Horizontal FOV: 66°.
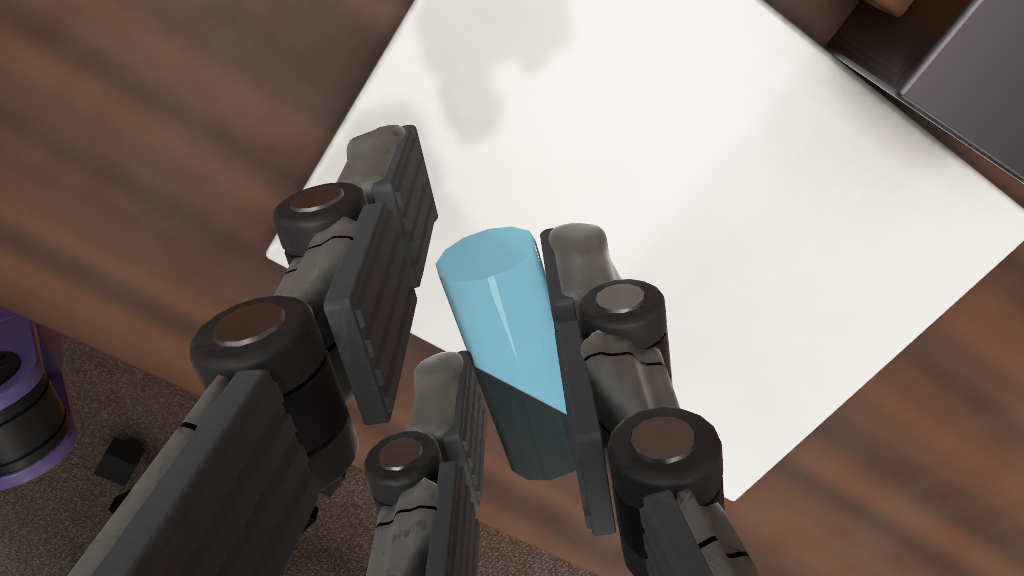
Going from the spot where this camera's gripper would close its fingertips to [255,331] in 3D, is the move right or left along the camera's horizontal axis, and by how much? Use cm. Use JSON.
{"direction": "left", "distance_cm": 2.7}

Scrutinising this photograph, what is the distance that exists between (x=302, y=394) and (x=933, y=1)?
0.657ft

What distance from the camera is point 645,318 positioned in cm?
12.9

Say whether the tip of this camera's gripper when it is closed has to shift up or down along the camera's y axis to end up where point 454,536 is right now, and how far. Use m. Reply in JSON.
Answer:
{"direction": "down", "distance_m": 0.035}

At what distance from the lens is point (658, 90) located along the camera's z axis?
0.811 feet

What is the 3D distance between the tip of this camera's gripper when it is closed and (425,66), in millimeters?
118

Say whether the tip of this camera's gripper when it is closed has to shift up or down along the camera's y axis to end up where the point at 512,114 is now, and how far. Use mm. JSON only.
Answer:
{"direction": "up", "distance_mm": 63}

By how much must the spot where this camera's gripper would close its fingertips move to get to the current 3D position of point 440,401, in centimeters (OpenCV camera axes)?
(-1.3, 1.6, 1.0)

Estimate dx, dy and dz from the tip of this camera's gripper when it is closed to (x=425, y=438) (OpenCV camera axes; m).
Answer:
(-0.015, 0.022, 0.001)

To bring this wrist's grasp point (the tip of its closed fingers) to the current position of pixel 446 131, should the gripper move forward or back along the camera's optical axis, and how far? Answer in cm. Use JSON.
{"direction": "forward", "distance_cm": 9.8}

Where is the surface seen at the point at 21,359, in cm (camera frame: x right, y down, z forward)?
(-41.9, 6.1, 67.7)

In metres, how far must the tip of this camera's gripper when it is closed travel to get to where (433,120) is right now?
0.116

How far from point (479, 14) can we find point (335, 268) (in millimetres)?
150

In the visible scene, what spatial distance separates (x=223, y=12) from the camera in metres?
0.241

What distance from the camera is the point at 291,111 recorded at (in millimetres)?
257

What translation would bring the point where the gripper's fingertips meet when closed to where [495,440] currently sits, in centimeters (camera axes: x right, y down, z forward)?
(-0.5, 5.6, 17.7)

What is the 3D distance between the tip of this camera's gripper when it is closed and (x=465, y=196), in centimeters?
11.7

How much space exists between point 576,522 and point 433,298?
13.9 cm

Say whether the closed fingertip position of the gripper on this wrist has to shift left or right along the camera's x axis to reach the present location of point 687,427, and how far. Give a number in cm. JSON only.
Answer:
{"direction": "right", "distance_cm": 2.5}

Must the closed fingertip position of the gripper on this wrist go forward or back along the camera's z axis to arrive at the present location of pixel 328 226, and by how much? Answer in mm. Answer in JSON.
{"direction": "back", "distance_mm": 34}
